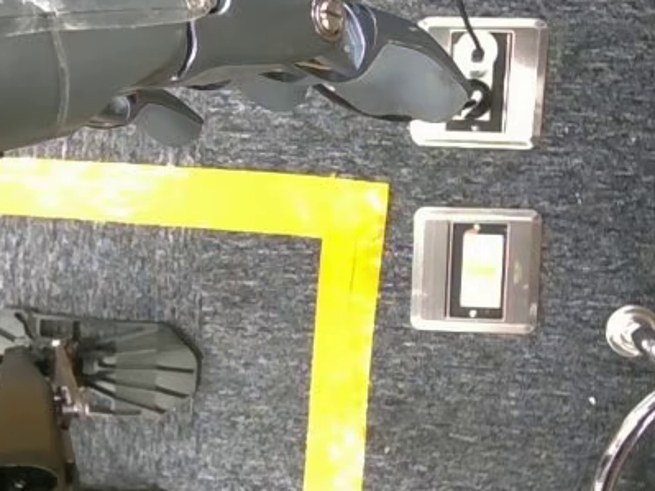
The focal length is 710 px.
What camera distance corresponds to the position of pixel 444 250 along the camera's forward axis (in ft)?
2.35

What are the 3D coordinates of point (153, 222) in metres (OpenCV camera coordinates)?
(-0.179, -0.023, 0.719)

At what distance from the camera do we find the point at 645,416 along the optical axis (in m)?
0.61

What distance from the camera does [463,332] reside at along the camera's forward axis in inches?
28.41

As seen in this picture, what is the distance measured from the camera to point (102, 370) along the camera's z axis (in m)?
0.73

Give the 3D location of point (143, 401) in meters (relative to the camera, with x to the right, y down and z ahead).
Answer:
(-0.194, 0.165, 0.730)

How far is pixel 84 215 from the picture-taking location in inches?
28.31

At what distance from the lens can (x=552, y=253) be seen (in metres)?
0.71

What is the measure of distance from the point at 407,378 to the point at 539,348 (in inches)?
5.30

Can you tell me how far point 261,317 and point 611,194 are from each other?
36.6cm

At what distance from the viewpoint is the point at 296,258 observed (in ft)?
2.37

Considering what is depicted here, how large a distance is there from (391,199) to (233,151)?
0.540ft

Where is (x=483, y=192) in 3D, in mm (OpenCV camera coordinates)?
(152, -51, 711)

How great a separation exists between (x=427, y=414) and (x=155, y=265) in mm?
320

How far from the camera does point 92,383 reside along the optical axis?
2.386ft

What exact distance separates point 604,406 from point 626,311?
100 millimetres

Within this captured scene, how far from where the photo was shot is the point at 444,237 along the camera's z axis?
71.5 centimetres

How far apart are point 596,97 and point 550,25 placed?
0.269 ft
